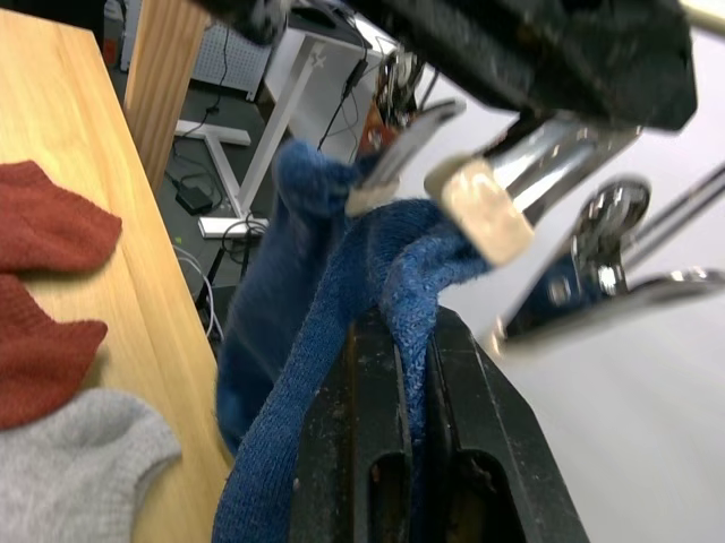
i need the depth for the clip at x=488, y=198 8.7 centimetres.
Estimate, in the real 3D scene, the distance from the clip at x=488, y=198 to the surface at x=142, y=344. 22.7 centimetres.
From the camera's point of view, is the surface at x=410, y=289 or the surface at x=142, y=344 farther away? The surface at x=142, y=344.
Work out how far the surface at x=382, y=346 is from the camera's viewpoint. 7.4 centimetres.
